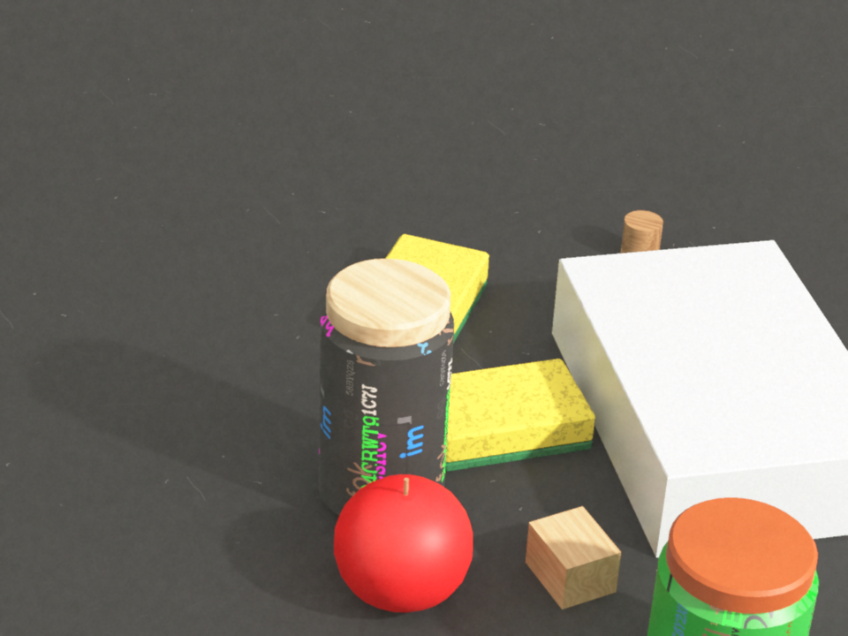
| the sponge near (516, 415) observed depth | 1.19 m. |
| estimated depth of point (310, 359) | 1.27 m. |
| the jar near (383, 377) range from camera | 1.07 m. |
| lens-to-point (829, 473) distance | 1.12 m. |
| depth of the box near (709, 381) | 1.17 m. |
| distance camera to point (423, 268) | 1.10 m. |
| camera depth of point (768, 560) | 0.98 m. |
